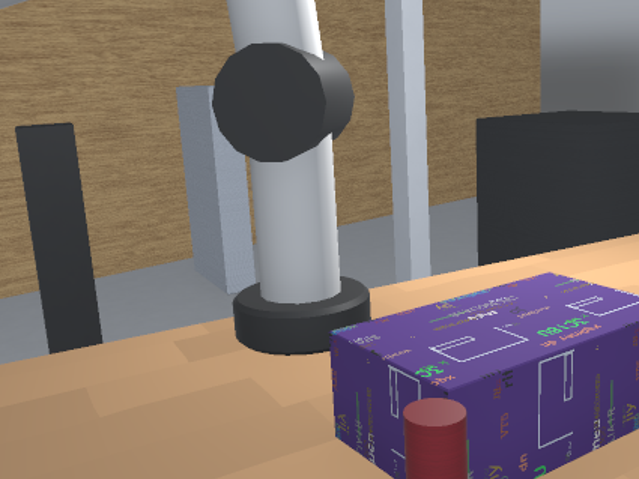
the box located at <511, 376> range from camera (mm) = 346
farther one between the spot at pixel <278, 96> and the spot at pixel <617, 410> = spot at pixel <278, 96>
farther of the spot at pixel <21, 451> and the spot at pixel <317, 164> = spot at pixel <317, 164>
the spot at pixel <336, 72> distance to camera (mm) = 562
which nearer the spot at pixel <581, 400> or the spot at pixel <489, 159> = spot at pixel <581, 400>
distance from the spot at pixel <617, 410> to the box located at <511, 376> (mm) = 92
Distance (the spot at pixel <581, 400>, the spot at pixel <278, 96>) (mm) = 290
